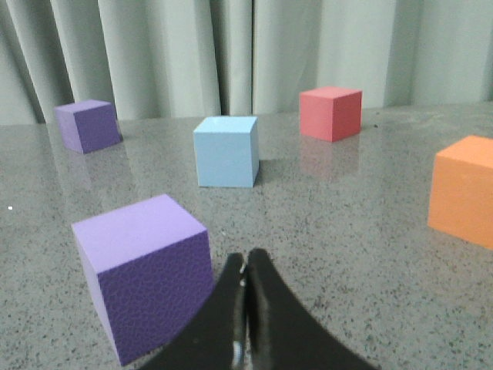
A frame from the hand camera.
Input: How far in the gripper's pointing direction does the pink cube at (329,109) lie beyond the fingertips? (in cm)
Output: 40cm
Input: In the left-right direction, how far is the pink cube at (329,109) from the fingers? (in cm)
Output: Right by 11cm
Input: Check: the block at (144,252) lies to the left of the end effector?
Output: Yes
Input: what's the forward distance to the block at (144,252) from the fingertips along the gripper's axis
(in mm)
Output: 70mm
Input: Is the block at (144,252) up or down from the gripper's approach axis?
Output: Down
